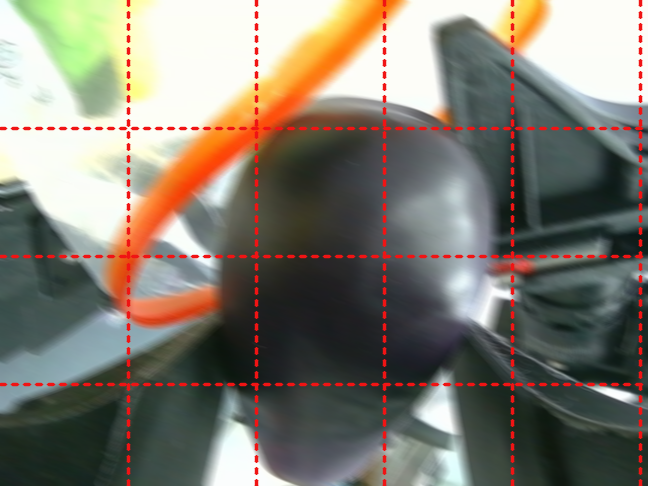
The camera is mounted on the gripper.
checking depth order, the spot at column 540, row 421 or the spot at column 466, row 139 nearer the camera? The spot at column 540, row 421 sits closer.
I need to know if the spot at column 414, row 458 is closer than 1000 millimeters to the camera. yep
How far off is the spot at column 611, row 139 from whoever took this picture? I'd estimate 144 millimeters.
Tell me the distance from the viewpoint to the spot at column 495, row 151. Its depth is about 154 millimeters.
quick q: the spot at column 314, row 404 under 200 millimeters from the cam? yep
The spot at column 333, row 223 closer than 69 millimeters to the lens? nope
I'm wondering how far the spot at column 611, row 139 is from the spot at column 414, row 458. Just about 590 millimeters.
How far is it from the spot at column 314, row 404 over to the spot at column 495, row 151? It's about 108 millimeters.
